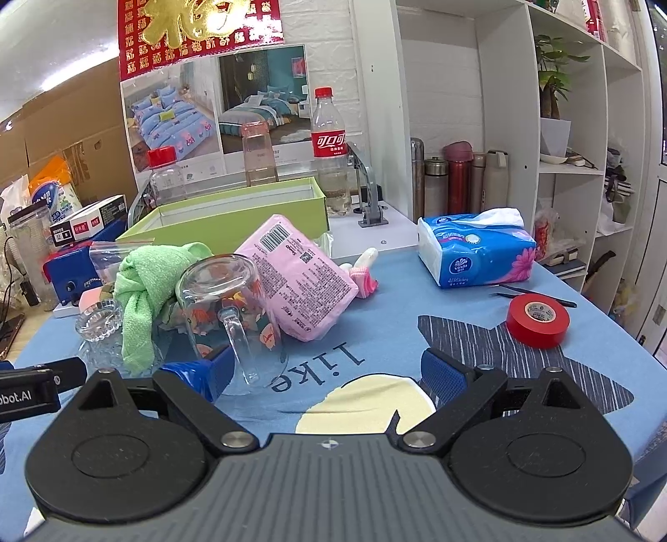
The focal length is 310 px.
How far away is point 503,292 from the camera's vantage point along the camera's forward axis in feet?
1.07

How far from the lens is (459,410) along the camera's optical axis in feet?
0.21

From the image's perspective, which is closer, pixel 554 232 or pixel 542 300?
pixel 542 300

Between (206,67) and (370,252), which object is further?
(206,67)

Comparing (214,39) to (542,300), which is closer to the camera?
(542,300)

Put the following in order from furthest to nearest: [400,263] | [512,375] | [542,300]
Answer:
[400,263] > [542,300] > [512,375]

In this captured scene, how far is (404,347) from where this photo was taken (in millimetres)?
275

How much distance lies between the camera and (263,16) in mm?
481

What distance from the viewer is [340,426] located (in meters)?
0.21

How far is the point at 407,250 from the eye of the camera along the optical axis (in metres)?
0.43

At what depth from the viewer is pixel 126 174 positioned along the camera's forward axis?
1.835ft

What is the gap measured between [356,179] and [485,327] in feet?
1.27

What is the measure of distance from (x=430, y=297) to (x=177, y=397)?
306 millimetres

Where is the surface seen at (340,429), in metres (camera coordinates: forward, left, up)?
(0.204, -0.007, -0.113)

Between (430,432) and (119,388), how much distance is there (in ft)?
0.27

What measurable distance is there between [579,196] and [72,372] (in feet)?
3.64

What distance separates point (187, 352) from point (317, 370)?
0.452 ft

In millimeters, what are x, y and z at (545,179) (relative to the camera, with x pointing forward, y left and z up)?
(775, -680, 297)

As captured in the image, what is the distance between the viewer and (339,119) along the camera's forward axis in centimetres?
50.3

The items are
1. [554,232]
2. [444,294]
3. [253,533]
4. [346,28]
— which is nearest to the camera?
[253,533]

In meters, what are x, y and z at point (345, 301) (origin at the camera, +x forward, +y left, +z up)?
(0.279, -0.014, -0.025)

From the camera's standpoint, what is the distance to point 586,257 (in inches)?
27.83

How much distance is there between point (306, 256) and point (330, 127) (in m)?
0.32
